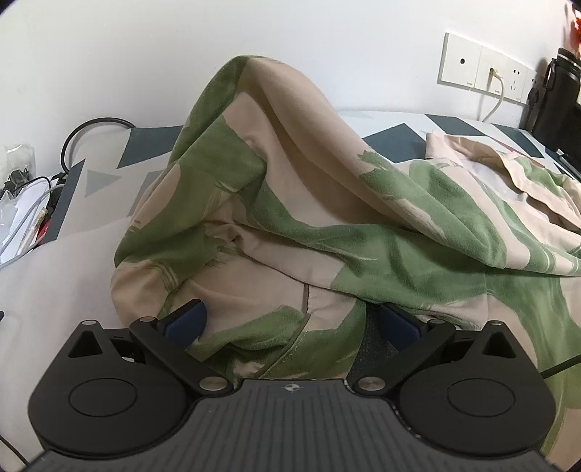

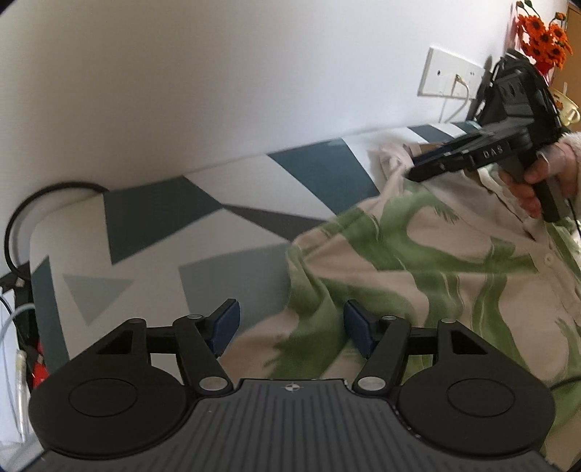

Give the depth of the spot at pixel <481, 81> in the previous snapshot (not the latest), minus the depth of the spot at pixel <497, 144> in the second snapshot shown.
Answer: 0.160 m
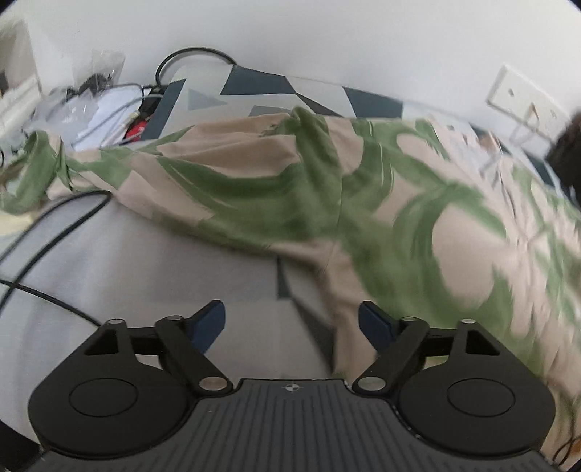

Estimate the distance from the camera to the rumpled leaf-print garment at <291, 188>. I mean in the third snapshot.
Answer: roughly 0.223 m
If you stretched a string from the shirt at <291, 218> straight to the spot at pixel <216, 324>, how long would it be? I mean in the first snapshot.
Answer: roughly 0.071 m
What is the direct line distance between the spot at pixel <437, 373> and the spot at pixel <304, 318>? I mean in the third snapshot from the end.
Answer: roughly 0.086 m
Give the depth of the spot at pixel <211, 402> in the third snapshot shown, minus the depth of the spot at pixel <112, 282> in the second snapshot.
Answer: -0.118 m
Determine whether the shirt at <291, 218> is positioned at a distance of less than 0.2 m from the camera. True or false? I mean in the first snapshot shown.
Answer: true
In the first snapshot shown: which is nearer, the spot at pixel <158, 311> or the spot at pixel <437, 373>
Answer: the spot at pixel <437, 373>
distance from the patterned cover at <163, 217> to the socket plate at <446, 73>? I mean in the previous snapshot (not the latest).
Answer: roughly 0.519 m
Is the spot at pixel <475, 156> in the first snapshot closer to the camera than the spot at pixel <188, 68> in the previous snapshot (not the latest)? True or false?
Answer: false
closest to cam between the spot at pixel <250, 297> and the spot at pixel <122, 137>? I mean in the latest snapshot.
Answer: the spot at pixel <250, 297>
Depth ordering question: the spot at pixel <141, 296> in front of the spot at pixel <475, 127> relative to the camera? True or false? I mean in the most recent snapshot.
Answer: true
